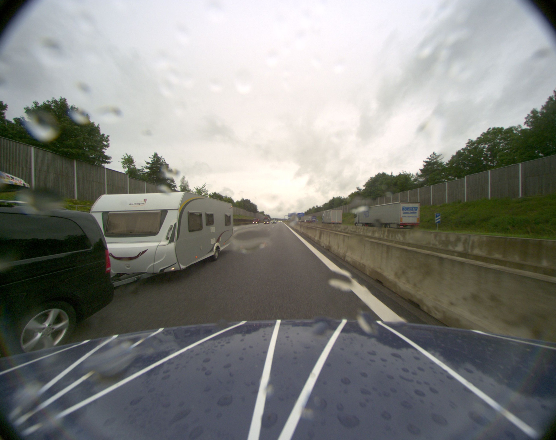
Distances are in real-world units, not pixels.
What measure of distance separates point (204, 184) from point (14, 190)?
68.9m

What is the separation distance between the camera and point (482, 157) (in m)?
36.6

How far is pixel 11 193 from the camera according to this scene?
216 cm

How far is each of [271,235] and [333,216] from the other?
26.8m

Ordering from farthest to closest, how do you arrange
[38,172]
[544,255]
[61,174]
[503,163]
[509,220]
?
[503,163] → [509,220] → [61,174] → [38,172] → [544,255]

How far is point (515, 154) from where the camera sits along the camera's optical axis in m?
29.3

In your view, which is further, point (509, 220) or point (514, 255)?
point (509, 220)

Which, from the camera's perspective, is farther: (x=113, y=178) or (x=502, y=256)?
(x=113, y=178)

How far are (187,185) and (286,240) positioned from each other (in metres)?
50.5

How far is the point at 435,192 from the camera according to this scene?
42888mm

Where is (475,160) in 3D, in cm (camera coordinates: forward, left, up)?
(3696, -3708, 1161)

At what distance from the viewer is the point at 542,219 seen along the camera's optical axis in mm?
20884

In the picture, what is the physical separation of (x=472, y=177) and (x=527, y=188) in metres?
8.45

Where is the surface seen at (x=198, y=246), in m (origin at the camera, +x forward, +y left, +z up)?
(6.24, 2.59, -0.79)

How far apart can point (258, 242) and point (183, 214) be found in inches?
375

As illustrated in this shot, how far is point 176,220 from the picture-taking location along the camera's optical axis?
5.04 m

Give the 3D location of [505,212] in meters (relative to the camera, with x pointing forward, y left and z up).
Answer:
(24.65, -28.53, 1.27)

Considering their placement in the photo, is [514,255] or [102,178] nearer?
[514,255]

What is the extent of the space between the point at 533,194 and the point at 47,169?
58.8m

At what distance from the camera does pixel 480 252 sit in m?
6.27

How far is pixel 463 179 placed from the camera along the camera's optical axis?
1424 inches

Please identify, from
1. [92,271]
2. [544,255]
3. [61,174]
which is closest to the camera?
[92,271]

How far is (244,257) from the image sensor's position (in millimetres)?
8901
